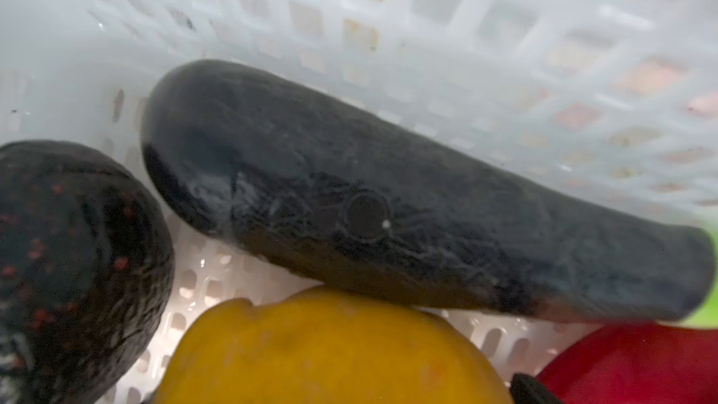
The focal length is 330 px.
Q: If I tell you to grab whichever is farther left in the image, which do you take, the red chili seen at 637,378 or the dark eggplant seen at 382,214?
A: the dark eggplant
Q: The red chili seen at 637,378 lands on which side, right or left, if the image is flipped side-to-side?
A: left
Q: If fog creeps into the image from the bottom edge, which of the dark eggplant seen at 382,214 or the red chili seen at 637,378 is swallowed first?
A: the red chili
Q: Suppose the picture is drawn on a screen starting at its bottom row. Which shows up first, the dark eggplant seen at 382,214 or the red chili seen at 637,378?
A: the red chili
